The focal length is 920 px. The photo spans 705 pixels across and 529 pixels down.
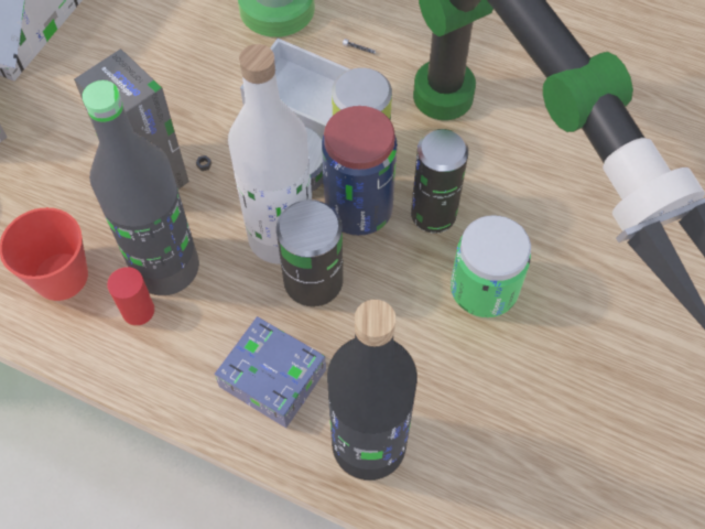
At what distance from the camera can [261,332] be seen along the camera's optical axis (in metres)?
0.95

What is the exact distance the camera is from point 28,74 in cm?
116.5

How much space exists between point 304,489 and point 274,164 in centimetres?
32.1

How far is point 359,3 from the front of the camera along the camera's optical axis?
1221mm

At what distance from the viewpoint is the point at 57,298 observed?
1005mm

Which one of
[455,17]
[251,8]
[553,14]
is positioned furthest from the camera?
[251,8]

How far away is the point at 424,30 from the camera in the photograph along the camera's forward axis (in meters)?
1.20

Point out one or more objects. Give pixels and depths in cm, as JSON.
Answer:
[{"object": "bottle", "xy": [371, 396], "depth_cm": 73.9}, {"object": "jar", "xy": [490, 266], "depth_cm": 92.1}]

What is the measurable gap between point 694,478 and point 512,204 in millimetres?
357

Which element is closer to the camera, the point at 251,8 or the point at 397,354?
the point at 397,354

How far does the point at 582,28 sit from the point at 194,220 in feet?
1.84

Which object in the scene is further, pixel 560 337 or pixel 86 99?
pixel 560 337

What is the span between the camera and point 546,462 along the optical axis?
92.8cm

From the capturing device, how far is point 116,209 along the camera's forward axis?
862 mm

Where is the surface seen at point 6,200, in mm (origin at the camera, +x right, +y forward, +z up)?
(-404, 1077, 75)

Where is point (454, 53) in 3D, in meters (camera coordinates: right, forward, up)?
(0.115, 1.042, 0.238)

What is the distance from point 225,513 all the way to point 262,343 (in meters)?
0.74

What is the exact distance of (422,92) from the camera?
110.7 cm
